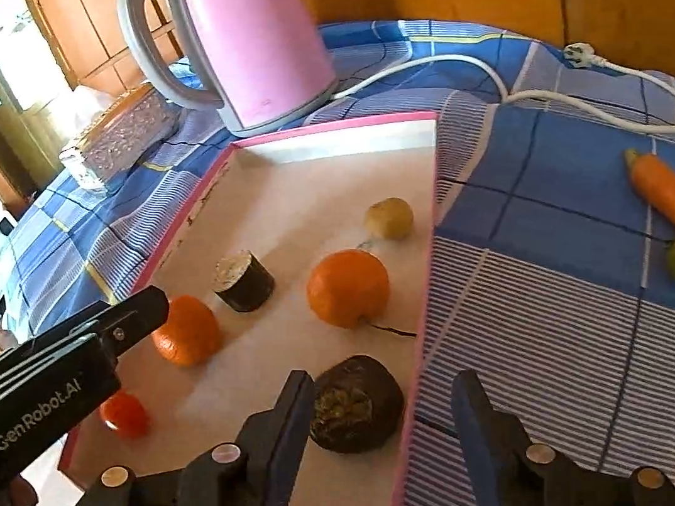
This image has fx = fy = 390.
Measure the width of the small orange fruit located at (350, 284) from the image. Tell me briefly. -> It measures about 0.040 metres.
The pale round fruit located at (388, 219) width? Tell me briefly. -> I'd put it at 0.028 metres.
In the actual world, the small orange fruit located at (350, 284) is how far from the pale round fruit located at (388, 219)? Tell me briefly. -> About 0.059 metres apart.
